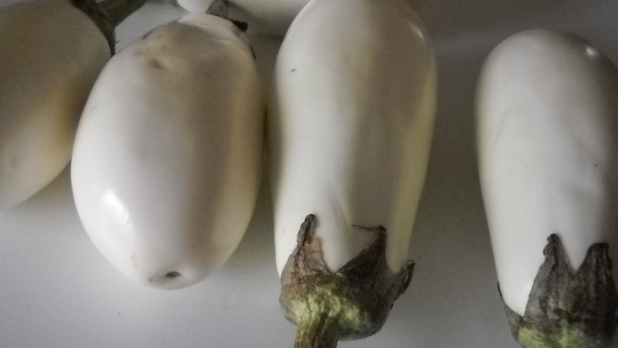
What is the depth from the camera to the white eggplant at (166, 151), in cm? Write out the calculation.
Opposite edges: (171, 21), (169, 289)
Real span across the view ≈ 12.3 cm
Span in pixels = √((171 − 169)² + (289 − 21)²) = 268 px
Focal length ≈ 780 px
Depth = focal length × real span ÷ span in pixels = 780 × 12.3 ÷ 268 = 35.8 cm
